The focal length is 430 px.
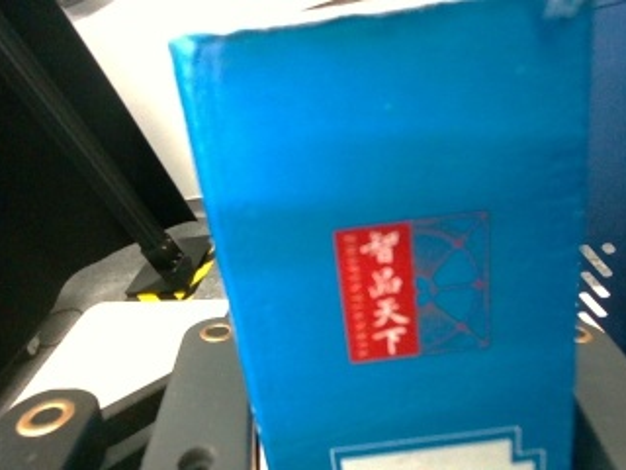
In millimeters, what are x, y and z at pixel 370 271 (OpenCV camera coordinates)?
(7, 4, 52)

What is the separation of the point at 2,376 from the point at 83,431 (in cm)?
170.7

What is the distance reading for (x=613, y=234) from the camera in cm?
21.2

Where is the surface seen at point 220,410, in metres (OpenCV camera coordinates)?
(-0.014, 0.027, 0.066)

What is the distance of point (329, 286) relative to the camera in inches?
2.08

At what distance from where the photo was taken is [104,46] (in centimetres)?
146.3

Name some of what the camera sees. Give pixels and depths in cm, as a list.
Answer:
- red label (378, 294): 5.3 cm

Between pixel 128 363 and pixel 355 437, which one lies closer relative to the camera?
pixel 355 437

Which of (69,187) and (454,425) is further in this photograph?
(69,187)

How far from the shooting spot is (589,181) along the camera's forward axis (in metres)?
0.198

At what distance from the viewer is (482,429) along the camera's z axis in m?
0.060

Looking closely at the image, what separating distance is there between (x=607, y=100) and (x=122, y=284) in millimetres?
1694

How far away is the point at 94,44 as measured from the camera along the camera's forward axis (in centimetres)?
146.6

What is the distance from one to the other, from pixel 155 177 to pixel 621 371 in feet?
5.120

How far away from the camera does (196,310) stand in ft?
1.701

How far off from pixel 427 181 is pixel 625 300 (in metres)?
0.258

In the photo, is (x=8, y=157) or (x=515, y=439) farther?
(x=8, y=157)

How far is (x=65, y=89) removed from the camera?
1.292 m
